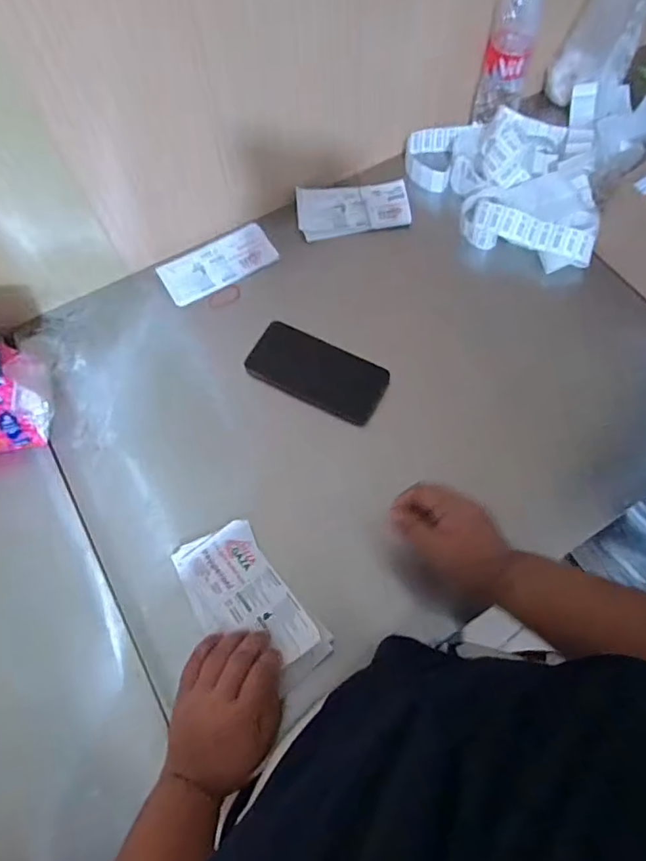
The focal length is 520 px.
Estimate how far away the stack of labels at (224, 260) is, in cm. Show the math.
Edge pixels: (166, 290), (269, 240)
Physical span ≈ 15.5 cm
Span in pixels = √((269 − 166)² + (290 − 240)²) = 114 px
Depth = focal length × physical span / span in pixels = 520 × 15.5 / 114 = 70.7 cm
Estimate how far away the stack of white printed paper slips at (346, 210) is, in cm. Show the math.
Edge pixels: (296, 216), (410, 206)
Physical span ≈ 16.1 cm
Span in pixels = √((410 − 296)² + (216 − 206)²) = 114 px
Depth = focal length × physical span / span in pixels = 520 × 16.1 / 114 = 73.4 cm
